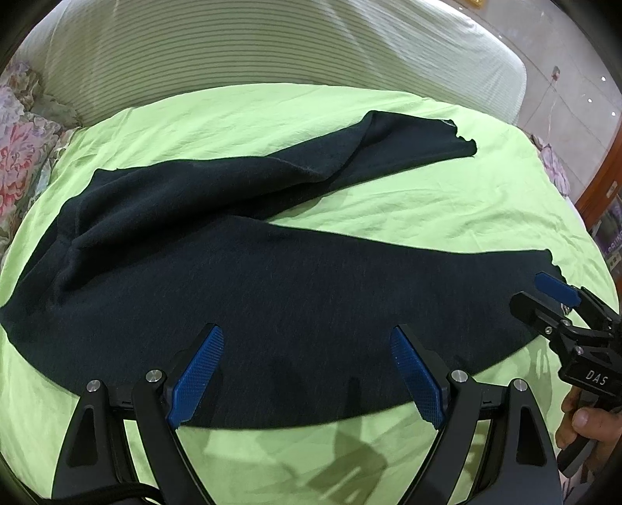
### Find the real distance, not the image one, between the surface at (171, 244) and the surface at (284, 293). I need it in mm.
117

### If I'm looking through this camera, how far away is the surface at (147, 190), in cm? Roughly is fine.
19

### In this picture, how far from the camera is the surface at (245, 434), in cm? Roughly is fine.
13

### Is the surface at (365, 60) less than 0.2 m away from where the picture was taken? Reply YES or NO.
NO

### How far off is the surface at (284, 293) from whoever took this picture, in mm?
191

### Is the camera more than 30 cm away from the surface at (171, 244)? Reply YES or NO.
NO

